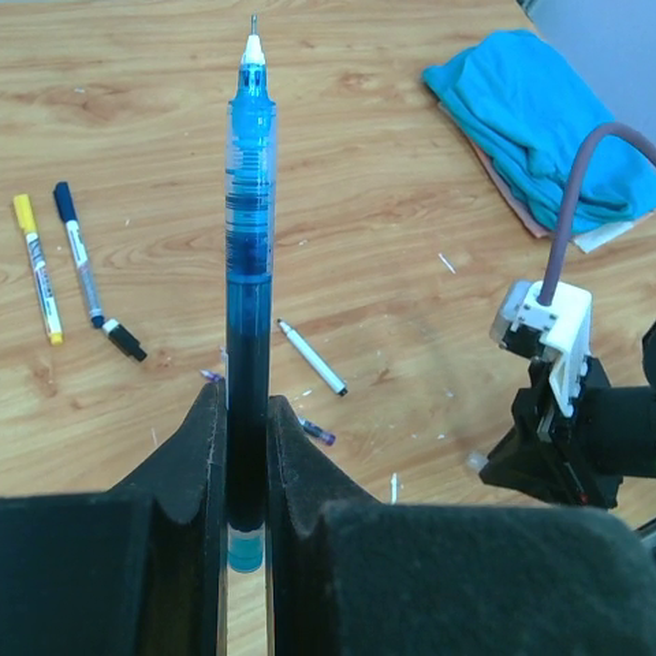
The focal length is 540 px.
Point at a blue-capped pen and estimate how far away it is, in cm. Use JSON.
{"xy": [62, 194], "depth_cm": 46.4}
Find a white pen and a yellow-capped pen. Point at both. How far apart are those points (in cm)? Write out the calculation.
White pen: at (305, 349), depth ~ 46.0 cm
Yellow-capped pen: at (22, 201), depth ~ 45.0 cm
Gap in the image plane ~ 27.1 cm
Depth gap = 46.0 - 45.0 = 1.0 cm
Total distance = sqrt(gap in the image plane**2 + depth gap**2) = sqrt(27.1**2 + 1.0**2) = 27.1 cm
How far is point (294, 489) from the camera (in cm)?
7.9
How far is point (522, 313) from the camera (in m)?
0.313
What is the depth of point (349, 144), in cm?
58.8
